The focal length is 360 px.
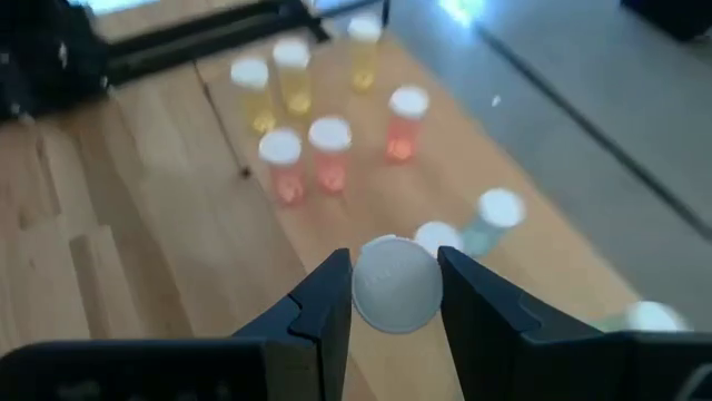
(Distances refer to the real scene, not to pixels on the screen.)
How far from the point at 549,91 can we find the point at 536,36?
17.07 inches

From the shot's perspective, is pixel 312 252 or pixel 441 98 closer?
pixel 312 252

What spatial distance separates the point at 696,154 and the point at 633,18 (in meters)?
1.012

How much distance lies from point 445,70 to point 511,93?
1.125 feet

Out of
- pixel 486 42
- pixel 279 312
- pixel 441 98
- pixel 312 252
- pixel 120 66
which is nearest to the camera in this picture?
pixel 279 312

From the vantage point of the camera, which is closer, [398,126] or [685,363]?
[685,363]

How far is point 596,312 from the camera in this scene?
0.250m

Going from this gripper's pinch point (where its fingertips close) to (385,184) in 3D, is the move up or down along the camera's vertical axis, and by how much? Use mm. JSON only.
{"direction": "up", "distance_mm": 32}

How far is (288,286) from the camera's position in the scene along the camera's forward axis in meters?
0.395

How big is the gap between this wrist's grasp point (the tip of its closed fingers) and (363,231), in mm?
163

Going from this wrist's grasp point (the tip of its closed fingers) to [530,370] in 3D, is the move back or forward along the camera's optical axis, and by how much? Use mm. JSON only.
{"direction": "back", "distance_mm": 53}

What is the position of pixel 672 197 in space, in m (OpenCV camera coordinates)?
(1.325, -0.011, 1.528)

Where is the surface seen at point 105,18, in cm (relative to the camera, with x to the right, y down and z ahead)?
(-42.7, -30.0, 58.7)

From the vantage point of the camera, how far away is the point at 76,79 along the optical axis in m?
0.478

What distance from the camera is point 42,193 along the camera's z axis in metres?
0.429

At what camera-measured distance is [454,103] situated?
0.345 metres

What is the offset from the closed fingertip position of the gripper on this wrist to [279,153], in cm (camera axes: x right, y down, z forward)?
(-6.3, -4.8, 11.8)

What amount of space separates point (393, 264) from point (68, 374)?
0.077 m

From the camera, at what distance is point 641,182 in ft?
5.114

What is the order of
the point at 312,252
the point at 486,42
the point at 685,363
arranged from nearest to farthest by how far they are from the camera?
the point at 685,363 < the point at 312,252 < the point at 486,42

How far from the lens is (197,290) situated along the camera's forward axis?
0.386 metres

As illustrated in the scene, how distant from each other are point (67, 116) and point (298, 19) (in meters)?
0.369

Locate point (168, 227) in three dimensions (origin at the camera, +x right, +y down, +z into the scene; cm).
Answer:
(-22.8, 3.2, 41.8)

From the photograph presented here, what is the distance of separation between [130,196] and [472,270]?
0.465m

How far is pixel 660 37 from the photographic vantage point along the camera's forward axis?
2.066 metres

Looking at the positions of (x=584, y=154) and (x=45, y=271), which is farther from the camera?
(x=584, y=154)

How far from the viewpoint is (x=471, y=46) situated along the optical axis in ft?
6.342
